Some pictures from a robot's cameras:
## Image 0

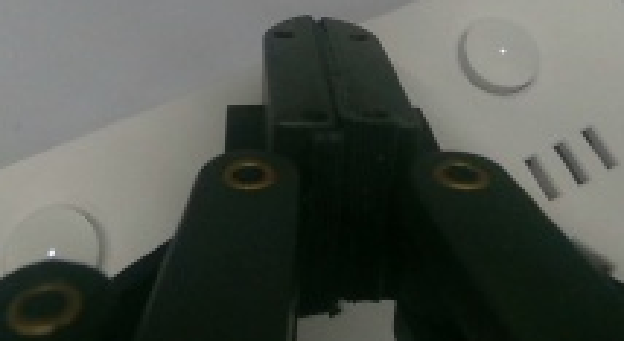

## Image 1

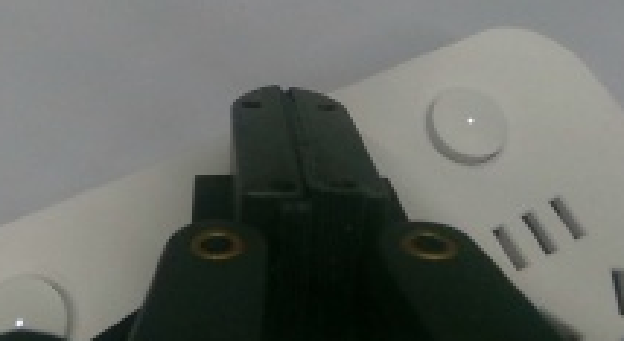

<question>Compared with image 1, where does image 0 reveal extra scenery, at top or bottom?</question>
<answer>Bottom.</answer>
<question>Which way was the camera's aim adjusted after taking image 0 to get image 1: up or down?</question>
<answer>Up.</answer>
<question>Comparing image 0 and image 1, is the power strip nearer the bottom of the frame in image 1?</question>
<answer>Yes.</answer>
